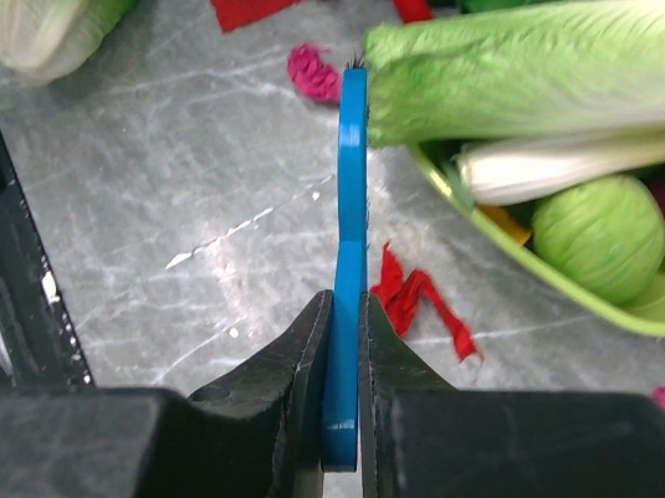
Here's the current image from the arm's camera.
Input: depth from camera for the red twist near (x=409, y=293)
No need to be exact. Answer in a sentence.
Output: I'd estimate 0.40 m.
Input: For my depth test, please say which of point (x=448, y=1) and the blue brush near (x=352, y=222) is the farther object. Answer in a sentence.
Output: Point (x=448, y=1) is the more distant one.
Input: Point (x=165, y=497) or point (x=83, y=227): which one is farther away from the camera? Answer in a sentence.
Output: My answer is point (x=83, y=227).
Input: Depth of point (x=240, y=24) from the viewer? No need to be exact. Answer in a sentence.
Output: The depth is 0.49 m.
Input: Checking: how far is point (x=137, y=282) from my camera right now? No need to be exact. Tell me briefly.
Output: About 0.46 m.
